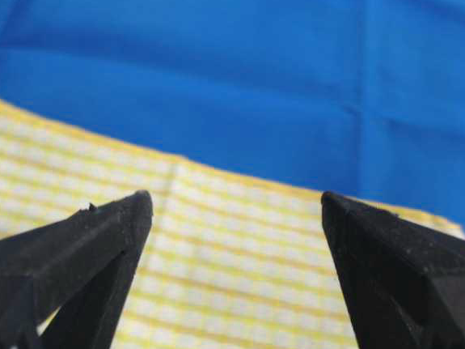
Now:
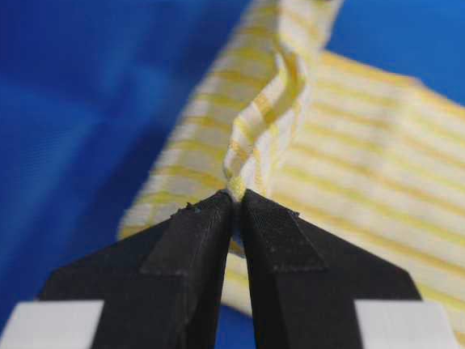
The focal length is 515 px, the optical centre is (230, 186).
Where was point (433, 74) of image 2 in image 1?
[201, 148]
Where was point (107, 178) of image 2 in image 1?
out of view
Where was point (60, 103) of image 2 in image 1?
out of view
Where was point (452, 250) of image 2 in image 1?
[213, 277]
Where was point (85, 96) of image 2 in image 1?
out of view
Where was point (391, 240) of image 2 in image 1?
[169, 277]
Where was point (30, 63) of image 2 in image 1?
out of view
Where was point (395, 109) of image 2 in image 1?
[172, 179]
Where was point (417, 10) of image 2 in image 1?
[190, 100]
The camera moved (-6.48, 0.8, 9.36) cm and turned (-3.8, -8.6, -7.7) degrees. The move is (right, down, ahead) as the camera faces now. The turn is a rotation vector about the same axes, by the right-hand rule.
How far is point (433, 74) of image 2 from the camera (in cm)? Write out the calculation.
Same point in image 1: (201, 148)
Lens distortion: small
Corrected for the turn = (201, 148) rotated by (3.8, 8.6, 7.7) degrees = (286, 115)
Shift in x = 286 - 433 = -147 px
Pixels from centre = 286 - 230 = 56 px
Depth = (focal length * move right - pixels from centre * move ahead) / shift = (515 * (-6.48) - 56 * 9.36) / (-147) = (-3337.2 - 524.16) / (-147) = -3861.36 / (-147) = 26.3 cm
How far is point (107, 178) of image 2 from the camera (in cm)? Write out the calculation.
Same point in image 1: out of view, so can't triangulate
Depth ≈ 22.9 cm
